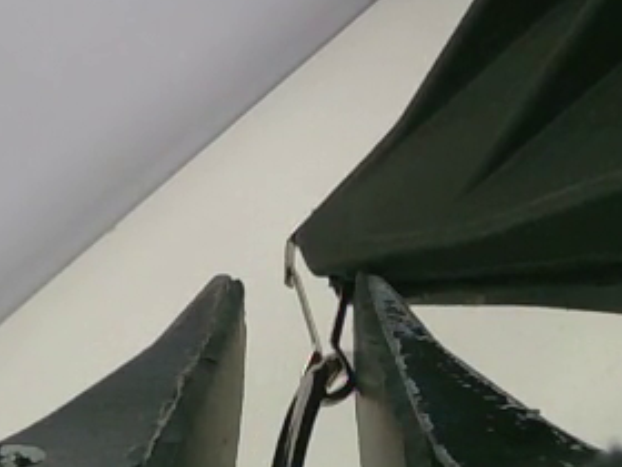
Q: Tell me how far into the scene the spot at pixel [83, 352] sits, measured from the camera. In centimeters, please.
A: Depth: 68.3 centimeters.
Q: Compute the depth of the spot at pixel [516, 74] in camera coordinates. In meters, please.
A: I'd estimate 0.142 meters.
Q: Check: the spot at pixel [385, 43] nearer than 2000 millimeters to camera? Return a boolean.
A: True
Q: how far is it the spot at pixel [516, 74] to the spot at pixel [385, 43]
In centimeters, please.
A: About 73.3 centimeters apart.
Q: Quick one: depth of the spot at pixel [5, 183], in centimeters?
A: The spot at pixel [5, 183] sits about 74.8 centimeters away.
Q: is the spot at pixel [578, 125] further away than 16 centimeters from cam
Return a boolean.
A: False
